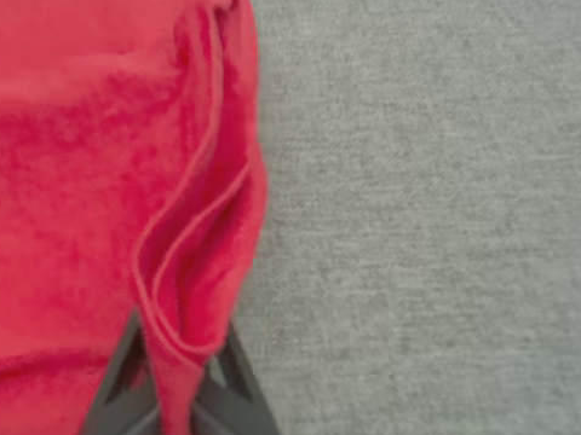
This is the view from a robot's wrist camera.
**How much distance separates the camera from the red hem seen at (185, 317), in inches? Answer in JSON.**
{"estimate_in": 4}

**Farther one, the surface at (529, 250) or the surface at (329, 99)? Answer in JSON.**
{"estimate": "surface at (329, 99)"}

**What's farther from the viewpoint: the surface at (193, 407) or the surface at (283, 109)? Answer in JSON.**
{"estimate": "surface at (283, 109)"}

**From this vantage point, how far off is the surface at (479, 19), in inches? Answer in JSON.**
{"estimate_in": 7}

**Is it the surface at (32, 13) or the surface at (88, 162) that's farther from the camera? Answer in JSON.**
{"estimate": "surface at (32, 13)"}

